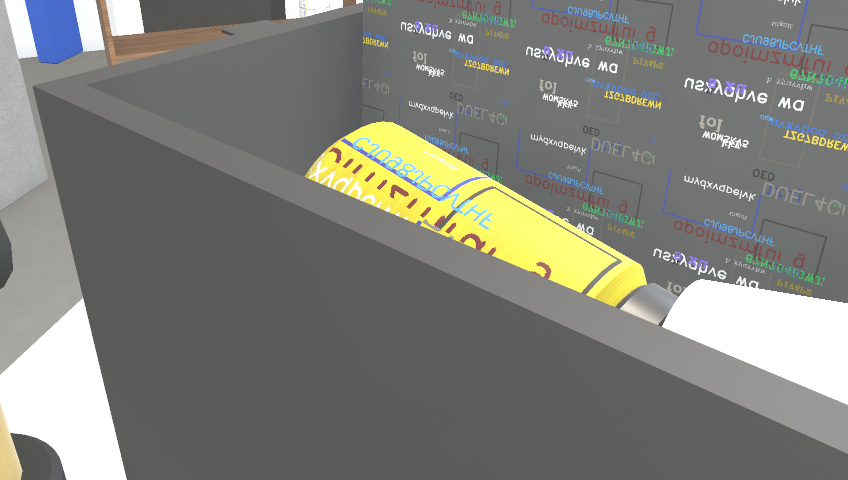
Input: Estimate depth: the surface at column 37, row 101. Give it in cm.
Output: 27.9
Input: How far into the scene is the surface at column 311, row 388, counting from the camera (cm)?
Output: 23.2
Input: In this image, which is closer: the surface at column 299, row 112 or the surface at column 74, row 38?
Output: surface at column 299, row 112
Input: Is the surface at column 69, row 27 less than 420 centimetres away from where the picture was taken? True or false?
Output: True
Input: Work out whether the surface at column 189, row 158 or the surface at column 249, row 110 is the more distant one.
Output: surface at column 249, row 110
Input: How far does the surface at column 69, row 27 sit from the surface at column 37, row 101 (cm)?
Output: 315.0
